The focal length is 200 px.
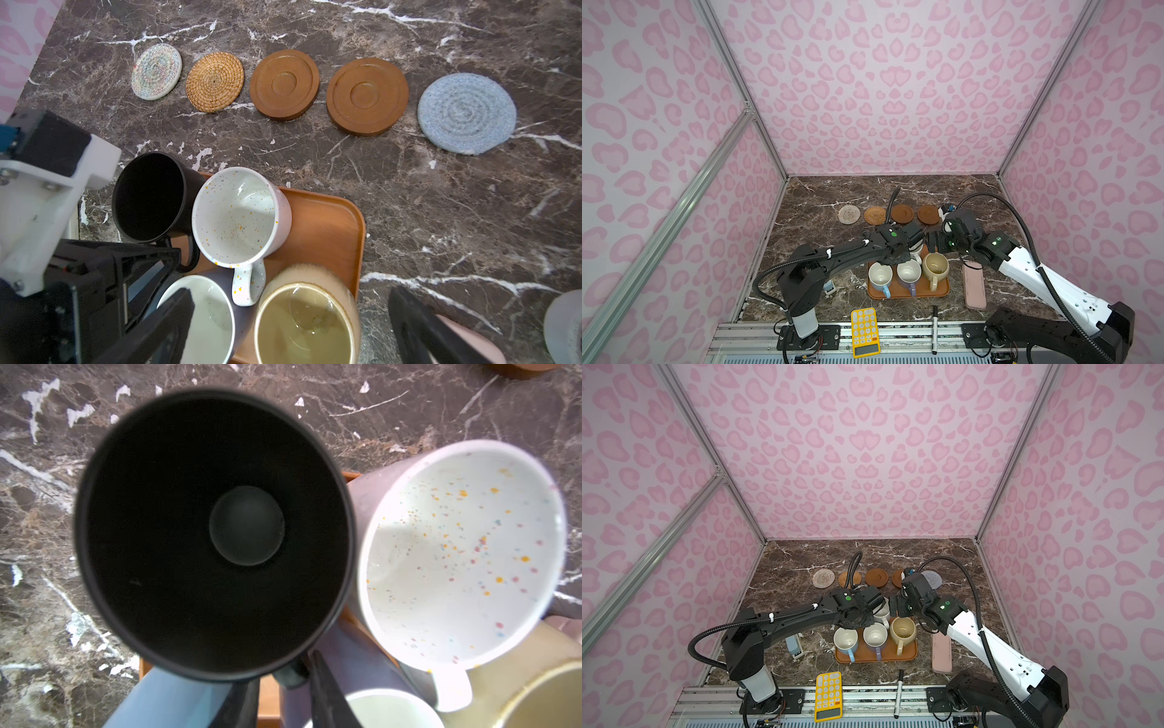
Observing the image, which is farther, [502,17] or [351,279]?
[502,17]

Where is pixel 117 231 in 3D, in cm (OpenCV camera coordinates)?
(-27.8, 7.5, 33.1)

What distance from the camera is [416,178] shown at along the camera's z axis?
0.262 meters

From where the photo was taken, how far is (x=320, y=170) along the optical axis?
28.8 cm

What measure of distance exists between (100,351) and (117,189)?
0.490 ft

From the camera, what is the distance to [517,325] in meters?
0.216

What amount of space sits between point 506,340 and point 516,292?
0.156 feet

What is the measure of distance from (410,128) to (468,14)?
0.598ft

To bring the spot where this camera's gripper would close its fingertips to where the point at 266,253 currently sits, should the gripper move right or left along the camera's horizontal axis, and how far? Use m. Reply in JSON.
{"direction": "left", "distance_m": 0.020}

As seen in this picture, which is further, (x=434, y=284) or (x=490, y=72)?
(x=490, y=72)

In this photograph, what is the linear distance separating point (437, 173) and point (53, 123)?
35.1 cm

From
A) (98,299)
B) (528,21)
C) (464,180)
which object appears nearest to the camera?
(98,299)

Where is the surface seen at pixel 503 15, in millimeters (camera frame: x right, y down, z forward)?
(293, -214, 281)

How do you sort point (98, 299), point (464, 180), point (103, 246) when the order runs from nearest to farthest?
point (98, 299)
point (103, 246)
point (464, 180)

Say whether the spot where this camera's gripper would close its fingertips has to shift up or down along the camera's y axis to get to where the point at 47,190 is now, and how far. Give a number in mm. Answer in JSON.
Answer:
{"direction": "up", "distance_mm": 46}

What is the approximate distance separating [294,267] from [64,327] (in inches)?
6.27

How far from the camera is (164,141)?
348 mm

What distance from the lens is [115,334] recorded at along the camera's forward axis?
127mm

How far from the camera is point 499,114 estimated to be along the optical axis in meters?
0.252

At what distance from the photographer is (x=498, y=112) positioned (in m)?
0.252

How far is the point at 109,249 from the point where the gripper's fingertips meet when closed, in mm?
129

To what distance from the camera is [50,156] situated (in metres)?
0.112

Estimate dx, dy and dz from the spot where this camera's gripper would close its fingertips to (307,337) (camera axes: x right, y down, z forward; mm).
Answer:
(21, 112, 134)

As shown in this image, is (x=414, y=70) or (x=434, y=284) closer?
(x=434, y=284)

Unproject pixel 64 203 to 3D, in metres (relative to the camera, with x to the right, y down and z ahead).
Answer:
(-0.129, 0.012, 0.117)

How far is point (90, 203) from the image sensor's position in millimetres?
352
